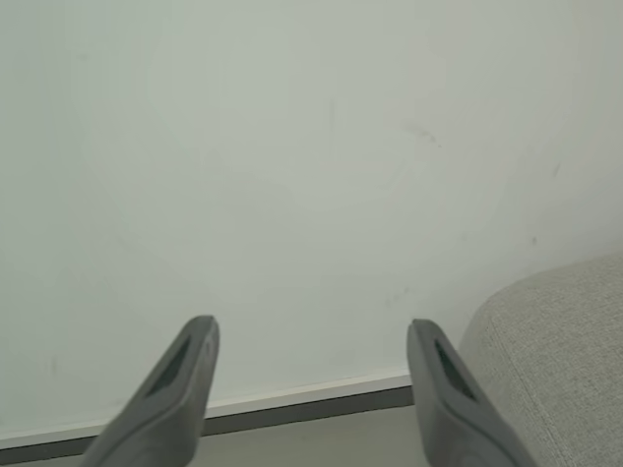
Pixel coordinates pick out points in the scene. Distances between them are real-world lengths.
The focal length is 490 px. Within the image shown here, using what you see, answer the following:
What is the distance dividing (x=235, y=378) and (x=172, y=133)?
395mm

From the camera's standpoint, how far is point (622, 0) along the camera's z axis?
0.556 m

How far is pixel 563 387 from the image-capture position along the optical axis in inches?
11.91

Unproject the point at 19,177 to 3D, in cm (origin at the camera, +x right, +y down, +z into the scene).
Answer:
(-39.7, -7.5, 66.0)

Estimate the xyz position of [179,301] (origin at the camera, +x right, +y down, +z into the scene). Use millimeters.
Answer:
(-202, 104, 720)

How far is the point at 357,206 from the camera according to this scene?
0.657m

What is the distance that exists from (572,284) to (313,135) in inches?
14.15

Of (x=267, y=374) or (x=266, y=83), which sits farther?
(x=267, y=374)

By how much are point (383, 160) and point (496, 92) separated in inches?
6.13

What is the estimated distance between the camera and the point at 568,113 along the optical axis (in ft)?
1.976

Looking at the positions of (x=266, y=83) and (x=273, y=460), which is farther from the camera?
(x=273, y=460)

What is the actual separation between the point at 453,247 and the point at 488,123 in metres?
0.168

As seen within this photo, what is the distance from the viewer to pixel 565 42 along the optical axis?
1.885 feet

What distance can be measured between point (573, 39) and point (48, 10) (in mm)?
609

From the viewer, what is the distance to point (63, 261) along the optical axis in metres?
0.702

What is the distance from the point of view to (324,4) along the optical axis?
57.6 centimetres

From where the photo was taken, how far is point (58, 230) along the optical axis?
0.686m

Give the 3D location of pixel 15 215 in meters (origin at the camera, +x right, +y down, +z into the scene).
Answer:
(-0.419, -0.024, 0.679)

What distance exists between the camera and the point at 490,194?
2.109 ft

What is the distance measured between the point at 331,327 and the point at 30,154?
480 millimetres

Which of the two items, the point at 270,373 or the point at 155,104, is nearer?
the point at 155,104
